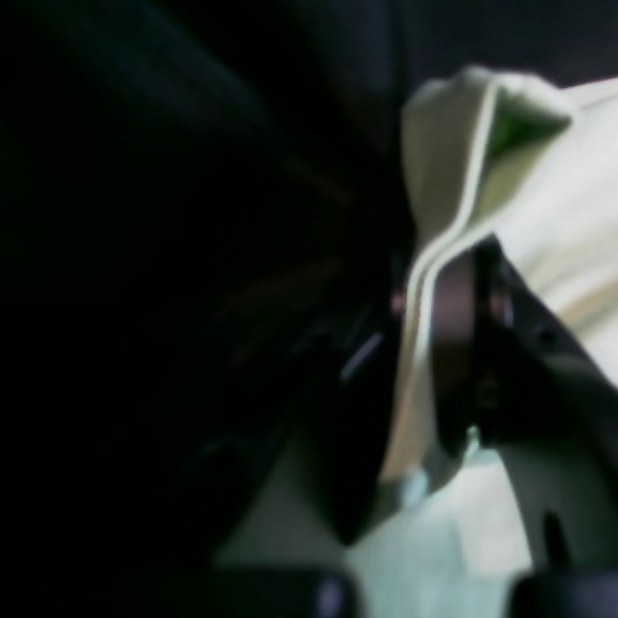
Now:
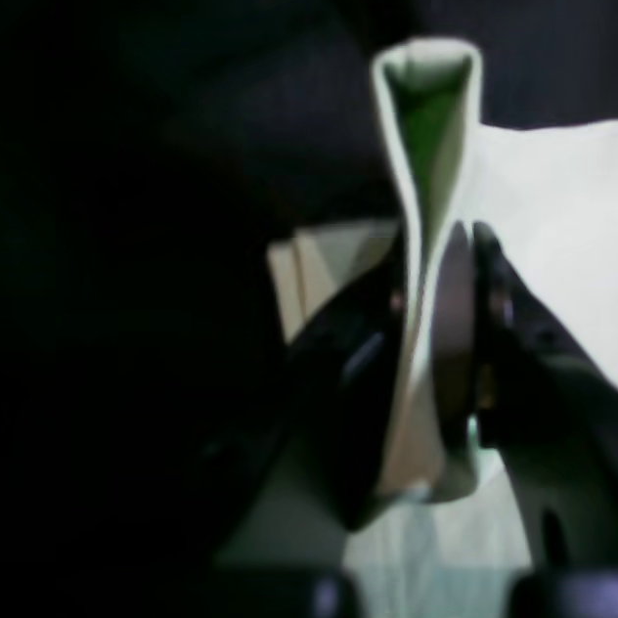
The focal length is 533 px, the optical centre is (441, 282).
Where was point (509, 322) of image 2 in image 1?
on the gripper
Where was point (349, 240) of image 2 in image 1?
hidden
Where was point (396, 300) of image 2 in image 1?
on the gripper
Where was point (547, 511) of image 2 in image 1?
on the gripper
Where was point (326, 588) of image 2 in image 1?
on the gripper
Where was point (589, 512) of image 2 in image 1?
on the gripper
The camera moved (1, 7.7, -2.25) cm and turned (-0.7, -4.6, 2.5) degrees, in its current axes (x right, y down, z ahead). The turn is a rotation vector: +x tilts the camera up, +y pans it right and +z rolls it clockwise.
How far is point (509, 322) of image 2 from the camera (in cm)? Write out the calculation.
In image 1: it moves with the camera, so can't triangulate
Estimated depth ≈ 8.9 cm
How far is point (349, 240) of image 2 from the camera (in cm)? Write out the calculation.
In image 1: hidden, so can't triangulate
Estimated depth ≈ 14.8 cm
